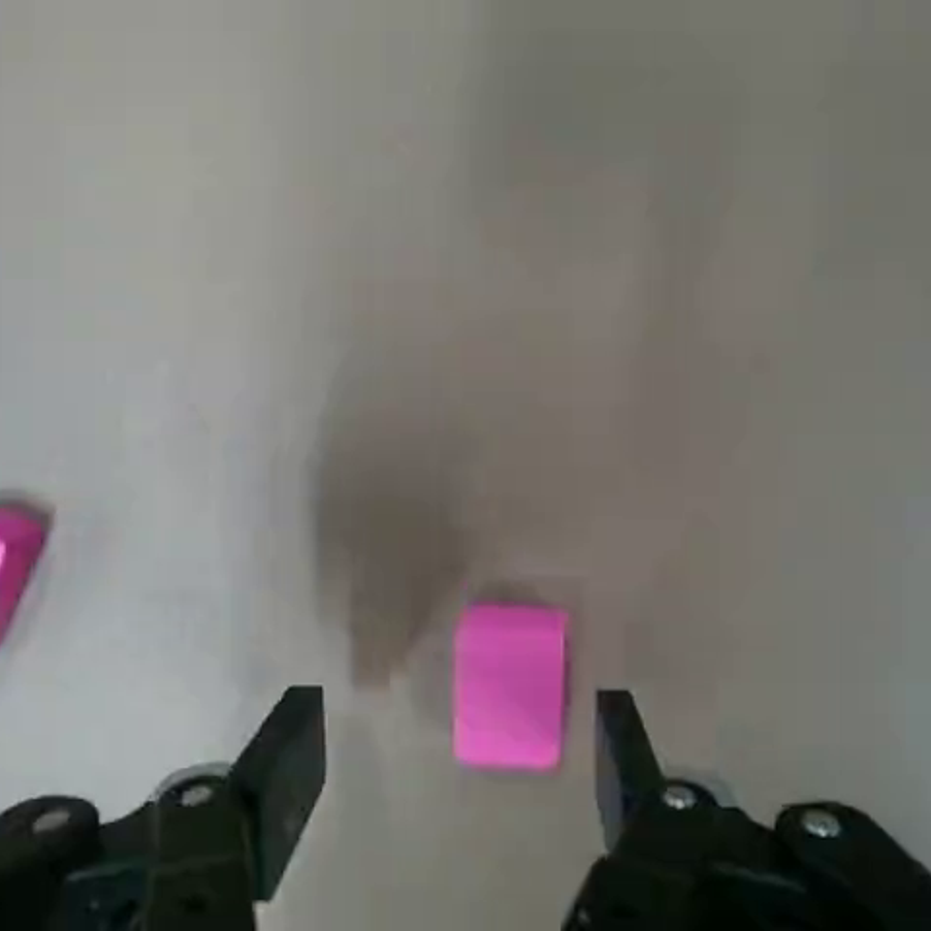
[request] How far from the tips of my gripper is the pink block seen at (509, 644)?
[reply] Around 2.0 cm, I'd say.
